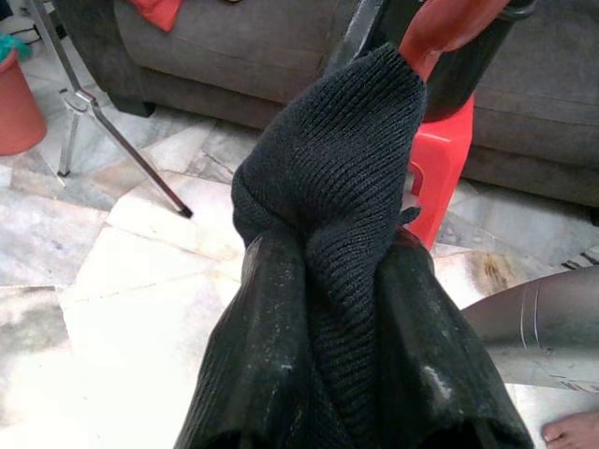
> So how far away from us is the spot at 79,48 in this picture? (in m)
I'd estimate 1.073 m.
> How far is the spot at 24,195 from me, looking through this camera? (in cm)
101.8 cm.
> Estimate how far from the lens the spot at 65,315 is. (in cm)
83.0 cm from the camera.
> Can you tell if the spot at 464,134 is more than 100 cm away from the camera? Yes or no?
No.
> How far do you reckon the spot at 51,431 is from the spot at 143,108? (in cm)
approx 91.5 cm
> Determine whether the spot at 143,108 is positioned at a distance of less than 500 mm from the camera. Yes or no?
No.
